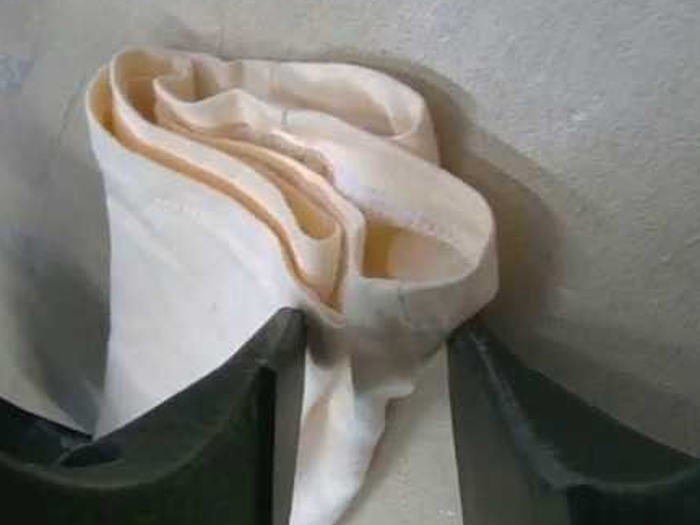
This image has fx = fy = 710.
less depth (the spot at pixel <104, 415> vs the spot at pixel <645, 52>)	The spot at pixel <645, 52>
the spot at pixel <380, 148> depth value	13.4 cm
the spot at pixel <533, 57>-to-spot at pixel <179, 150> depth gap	3.9 cm
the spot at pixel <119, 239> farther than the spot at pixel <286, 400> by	7.2 cm
